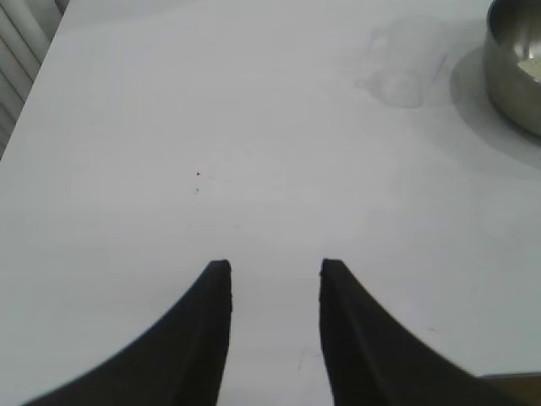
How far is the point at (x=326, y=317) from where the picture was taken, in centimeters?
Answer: 11.0
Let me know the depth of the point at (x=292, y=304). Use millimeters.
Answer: 365
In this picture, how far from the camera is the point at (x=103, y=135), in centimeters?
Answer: 48.4
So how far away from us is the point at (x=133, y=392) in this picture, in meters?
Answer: 0.063
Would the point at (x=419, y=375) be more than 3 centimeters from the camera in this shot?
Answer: Yes
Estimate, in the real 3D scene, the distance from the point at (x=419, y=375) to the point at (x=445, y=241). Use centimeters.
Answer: 35.1
